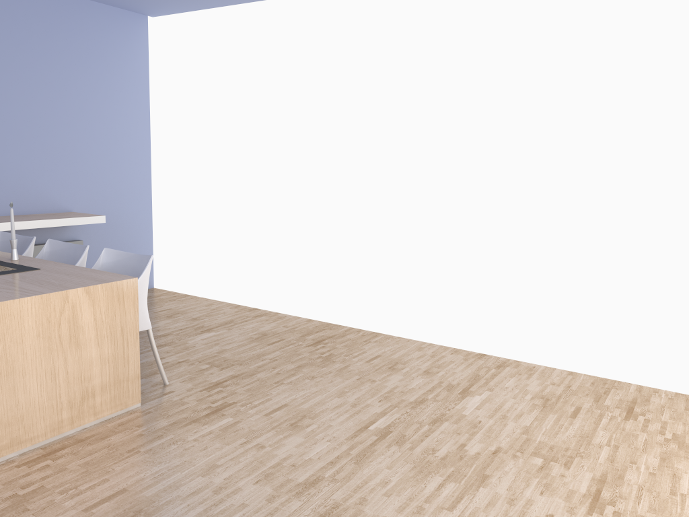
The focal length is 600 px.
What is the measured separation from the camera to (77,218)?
16.0ft

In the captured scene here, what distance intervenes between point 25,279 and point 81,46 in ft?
9.95

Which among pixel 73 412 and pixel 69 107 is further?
pixel 69 107

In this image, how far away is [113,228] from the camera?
226 inches

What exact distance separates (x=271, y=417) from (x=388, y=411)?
2.11 ft

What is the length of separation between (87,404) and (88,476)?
524 mm

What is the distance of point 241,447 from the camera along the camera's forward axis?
9.32 ft

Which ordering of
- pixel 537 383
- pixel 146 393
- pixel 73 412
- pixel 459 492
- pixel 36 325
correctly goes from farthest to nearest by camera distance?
pixel 537 383
pixel 146 393
pixel 73 412
pixel 36 325
pixel 459 492

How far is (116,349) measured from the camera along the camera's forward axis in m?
3.09

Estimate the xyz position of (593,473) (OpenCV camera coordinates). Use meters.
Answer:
(1.12, 0.97, 2.69)

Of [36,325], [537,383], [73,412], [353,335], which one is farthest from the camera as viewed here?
[353,335]

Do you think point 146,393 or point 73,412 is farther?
point 146,393

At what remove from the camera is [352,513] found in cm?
233

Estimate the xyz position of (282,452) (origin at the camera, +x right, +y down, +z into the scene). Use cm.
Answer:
(-29, 91, 280)

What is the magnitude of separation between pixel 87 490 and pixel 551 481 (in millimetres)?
1965

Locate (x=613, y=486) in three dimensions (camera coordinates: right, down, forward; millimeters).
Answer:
(1166, 988, 2588)

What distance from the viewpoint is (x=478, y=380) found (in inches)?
150

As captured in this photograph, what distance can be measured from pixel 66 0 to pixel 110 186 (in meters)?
1.62

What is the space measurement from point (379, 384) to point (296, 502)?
1377mm

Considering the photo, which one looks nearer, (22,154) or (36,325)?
(36,325)

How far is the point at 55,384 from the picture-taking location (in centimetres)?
282

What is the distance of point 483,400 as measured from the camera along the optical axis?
11.4ft

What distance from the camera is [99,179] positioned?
5546 mm
